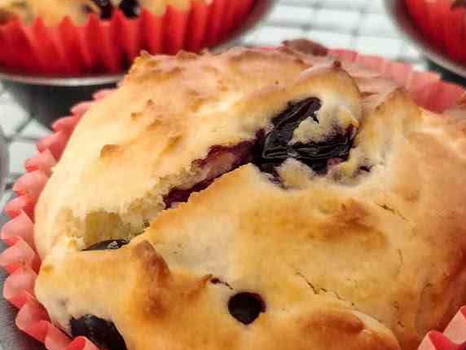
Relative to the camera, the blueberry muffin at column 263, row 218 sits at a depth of 7 in.
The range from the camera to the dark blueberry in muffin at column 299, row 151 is 7 in.
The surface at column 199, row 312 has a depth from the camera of 7 in.
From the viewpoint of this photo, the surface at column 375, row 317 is 7 in away.
